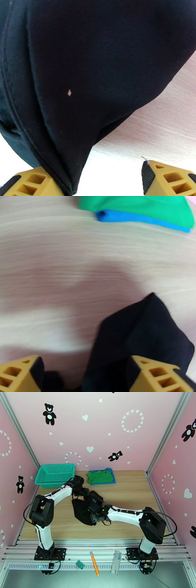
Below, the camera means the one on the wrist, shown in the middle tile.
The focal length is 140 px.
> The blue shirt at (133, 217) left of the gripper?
no
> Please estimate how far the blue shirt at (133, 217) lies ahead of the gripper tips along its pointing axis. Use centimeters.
13.1
